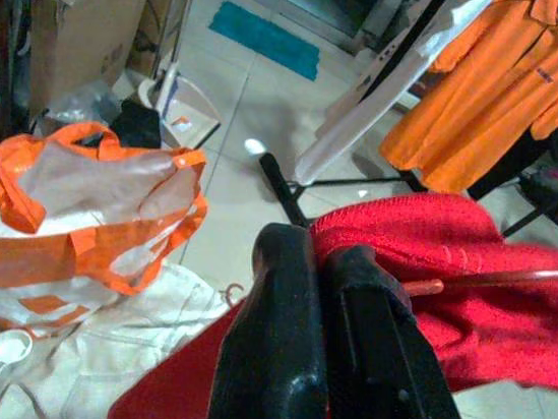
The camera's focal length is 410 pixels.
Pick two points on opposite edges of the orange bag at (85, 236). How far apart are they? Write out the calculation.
Physical span ≈ 32.8 cm
Opposite edges: (75, 124), (92, 312)
Span in pixels = √((92 - 75)² + (312 - 124)²) = 189 px
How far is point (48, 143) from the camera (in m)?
0.62
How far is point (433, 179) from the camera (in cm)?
135.8
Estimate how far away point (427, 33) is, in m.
0.77
